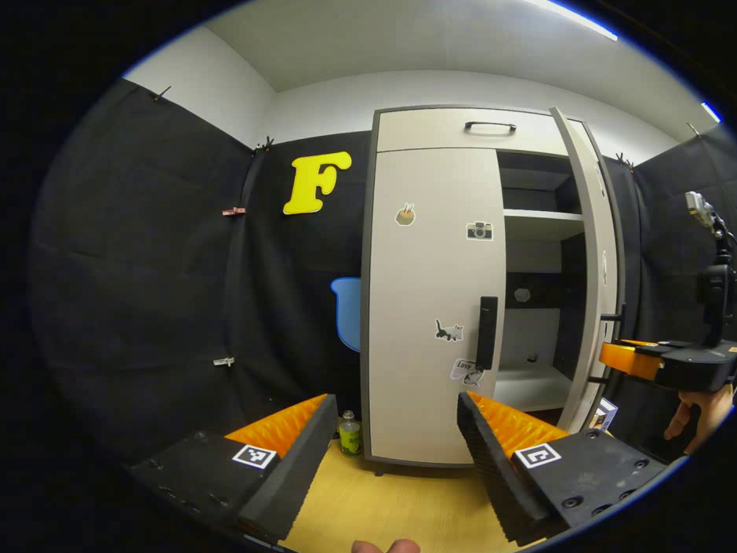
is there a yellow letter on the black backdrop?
yes, there's a yellow letter f hanging on it.

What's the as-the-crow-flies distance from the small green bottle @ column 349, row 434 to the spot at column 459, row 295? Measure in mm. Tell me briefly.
Approximately 574 mm.

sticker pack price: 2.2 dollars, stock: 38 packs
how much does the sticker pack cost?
the sticker pack costs 2.2 dollars.

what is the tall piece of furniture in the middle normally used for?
it's normally used for storing things behind its doors and on its shelves.

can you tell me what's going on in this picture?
a gripper with orange pads faces a tall pale cabinet with one door open, with black fabric covering the walls around it.

